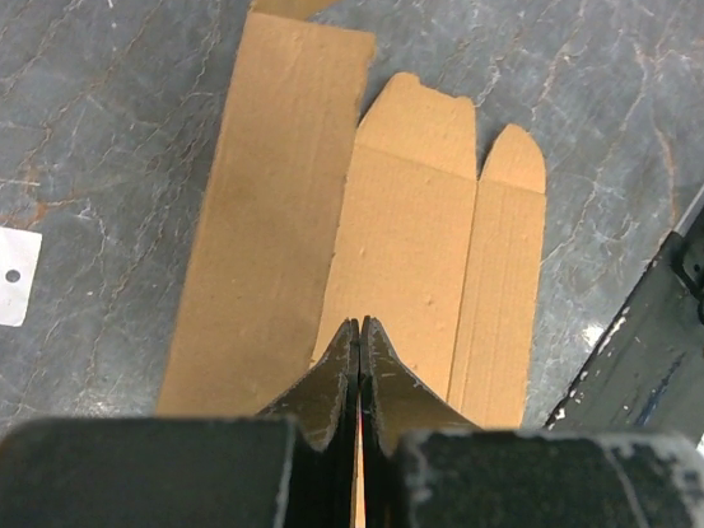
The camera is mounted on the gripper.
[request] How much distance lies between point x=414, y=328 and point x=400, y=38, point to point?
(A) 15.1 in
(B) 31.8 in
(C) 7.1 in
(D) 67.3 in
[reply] (C) 7.1 in
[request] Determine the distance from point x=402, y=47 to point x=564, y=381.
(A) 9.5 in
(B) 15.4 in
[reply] (A) 9.5 in
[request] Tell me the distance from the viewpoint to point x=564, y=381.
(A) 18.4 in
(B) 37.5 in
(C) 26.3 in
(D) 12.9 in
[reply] (D) 12.9 in
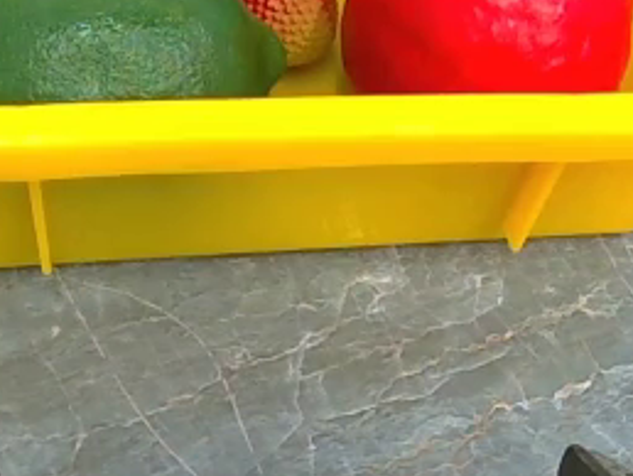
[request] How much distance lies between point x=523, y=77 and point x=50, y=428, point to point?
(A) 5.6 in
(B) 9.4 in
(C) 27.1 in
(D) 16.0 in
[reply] (A) 5.6 in
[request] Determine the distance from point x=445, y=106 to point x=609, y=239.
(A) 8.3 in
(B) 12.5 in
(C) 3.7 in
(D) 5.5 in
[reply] (C) 3.7 in
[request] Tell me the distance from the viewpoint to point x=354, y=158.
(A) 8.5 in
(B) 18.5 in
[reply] (A) 8.5 in
